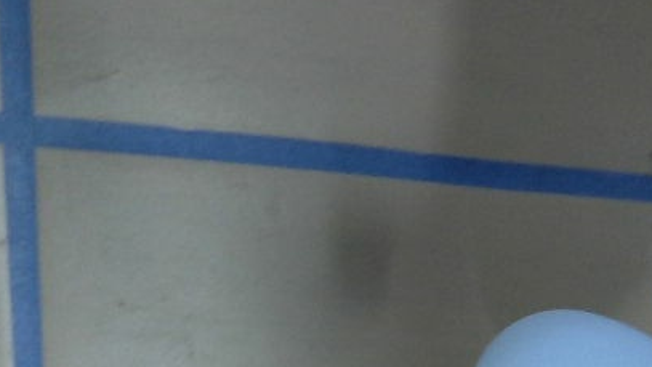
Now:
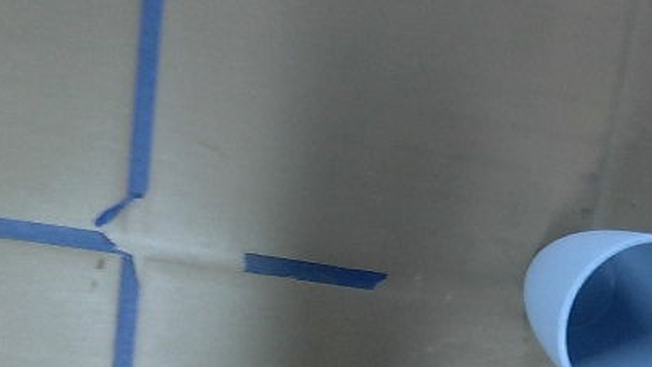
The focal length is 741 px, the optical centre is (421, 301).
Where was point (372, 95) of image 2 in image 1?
out of view
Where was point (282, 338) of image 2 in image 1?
out of view
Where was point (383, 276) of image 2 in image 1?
out of view
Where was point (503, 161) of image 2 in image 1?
out of view
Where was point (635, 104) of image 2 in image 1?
out of view
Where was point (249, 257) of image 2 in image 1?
out of view
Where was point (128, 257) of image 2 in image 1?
out of view
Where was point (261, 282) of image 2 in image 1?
out of view
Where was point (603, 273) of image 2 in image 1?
out of view
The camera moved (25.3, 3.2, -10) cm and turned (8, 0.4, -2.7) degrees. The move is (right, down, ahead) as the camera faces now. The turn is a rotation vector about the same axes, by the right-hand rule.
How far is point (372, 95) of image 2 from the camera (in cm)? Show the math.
Same point in image 1: out of view, so can't triangulate
Depth: about 37.9 cm
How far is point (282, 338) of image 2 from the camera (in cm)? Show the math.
Same point in image 1: out of view, so can't triangulate
Depth: about 40.1 cm
